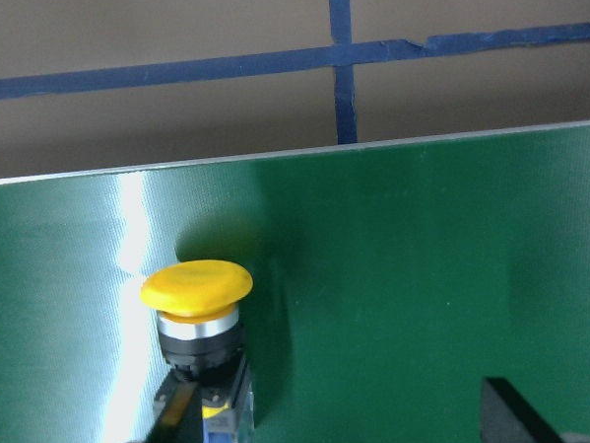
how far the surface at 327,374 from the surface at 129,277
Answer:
8.9 centimetres
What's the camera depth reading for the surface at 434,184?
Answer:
16.9 centimetres
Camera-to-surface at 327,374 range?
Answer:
18.7 centimetres
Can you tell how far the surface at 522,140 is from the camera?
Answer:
16.3 centimetres
